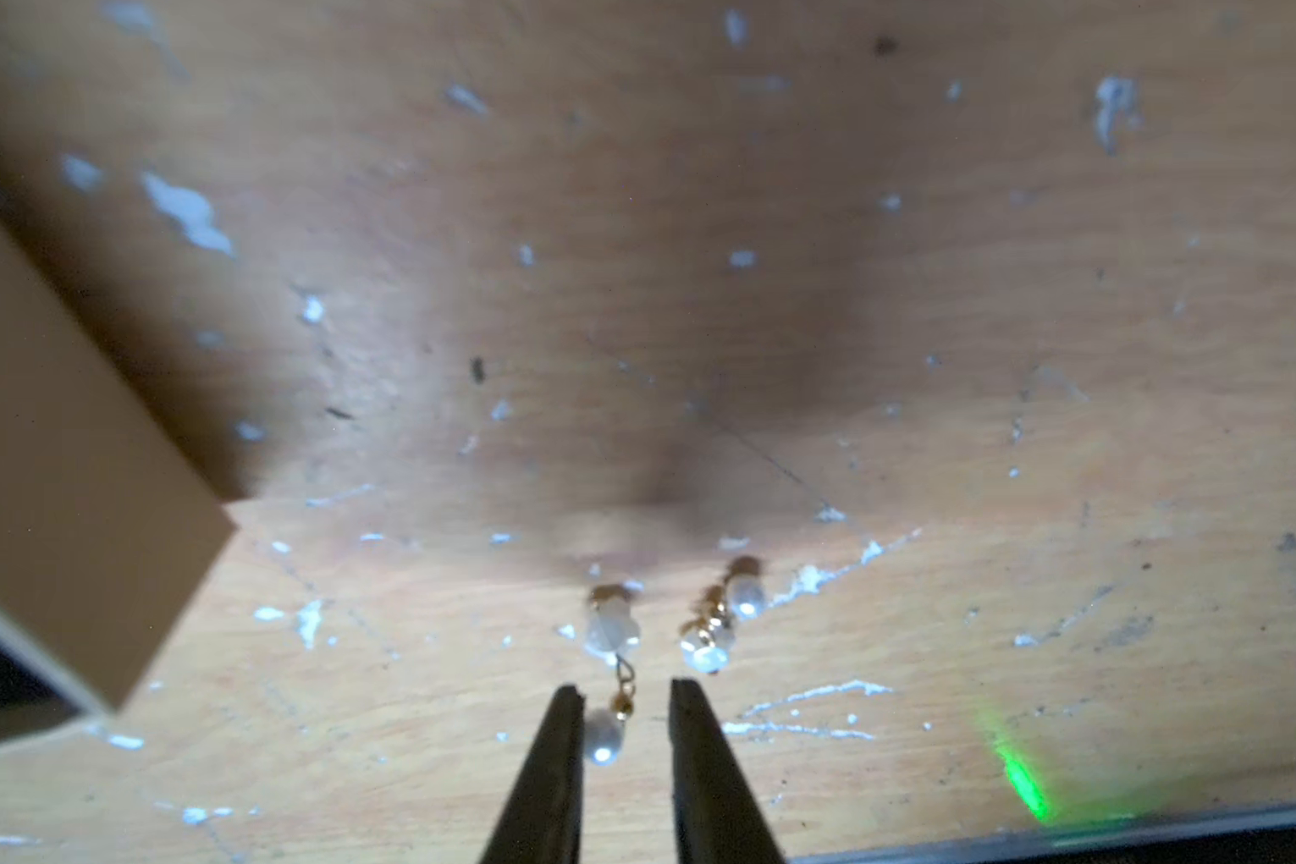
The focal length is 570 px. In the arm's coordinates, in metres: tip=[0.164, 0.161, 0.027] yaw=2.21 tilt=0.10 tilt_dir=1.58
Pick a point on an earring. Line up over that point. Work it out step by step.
Earring: at (736, 601)
Going straight down, the gripper lands at: (623, 606)
Gap right in the picture ≈ 0.022 m
Gap up in the picture ≈ 0.001 m
Picture right, in the arm's axes = (cos(yaw), sin(yaw)) = (cos(2.21), sin(2.21)) = (-0.597, 0.803)
Picture up, in the arm's axes = (-sin(yaw), cos(yaw)) = (-0.803, -0.597)
Move = gap right * picture right + gap up * picture up = 0.022 * (-0.597, 0.803) + 0.001 * (-0.803, -0.597) = (-0.014, 0.017) m
New position = tip + move = (0.164, 0.161) + (-0.014, 0.017) = (0.150, 0.178) m
Length of the move = sqrt((-0.014)^2 + 0.017^2) = 0.022 m
Already lined up (within 0.02 m)? 0.022 >= 0.02, so no
